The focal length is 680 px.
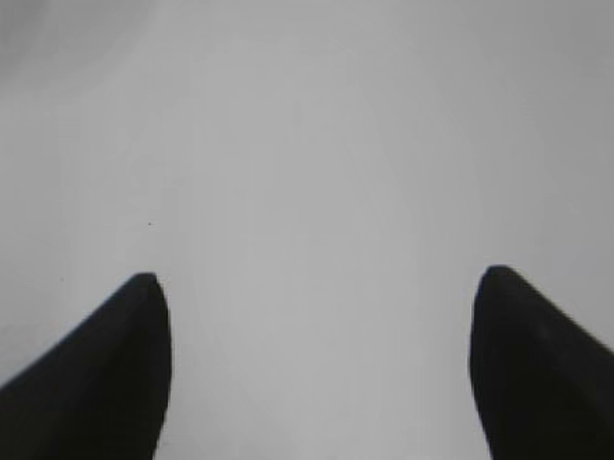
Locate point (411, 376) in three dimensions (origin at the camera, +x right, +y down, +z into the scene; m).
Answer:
(0.051, 0.071, 0.337)

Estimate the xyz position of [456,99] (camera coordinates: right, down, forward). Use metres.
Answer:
(0.093, -0.081, 0.419)

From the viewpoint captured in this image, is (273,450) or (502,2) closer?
(273,450)

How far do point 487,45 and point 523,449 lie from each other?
0.384 metres

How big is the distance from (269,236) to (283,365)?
74 mm

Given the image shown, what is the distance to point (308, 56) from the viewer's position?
1.469 ft

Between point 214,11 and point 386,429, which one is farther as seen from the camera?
point 214,11

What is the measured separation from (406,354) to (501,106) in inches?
6.69

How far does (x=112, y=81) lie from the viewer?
0.451 m

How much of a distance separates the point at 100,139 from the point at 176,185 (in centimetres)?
6.4

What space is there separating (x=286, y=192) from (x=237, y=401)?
0.121m

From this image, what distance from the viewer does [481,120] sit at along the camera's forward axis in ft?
1.346

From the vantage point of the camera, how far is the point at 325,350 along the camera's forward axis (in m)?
0.348

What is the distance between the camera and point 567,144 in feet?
1.305

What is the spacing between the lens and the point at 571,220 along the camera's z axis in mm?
374

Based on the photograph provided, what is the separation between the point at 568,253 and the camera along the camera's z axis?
1.194ft

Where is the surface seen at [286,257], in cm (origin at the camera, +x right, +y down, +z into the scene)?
(-1.1, 1.5, 37.5)

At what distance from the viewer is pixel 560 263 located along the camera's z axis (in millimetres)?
362

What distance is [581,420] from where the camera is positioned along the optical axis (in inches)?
3.07

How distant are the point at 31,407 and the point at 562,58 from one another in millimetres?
421
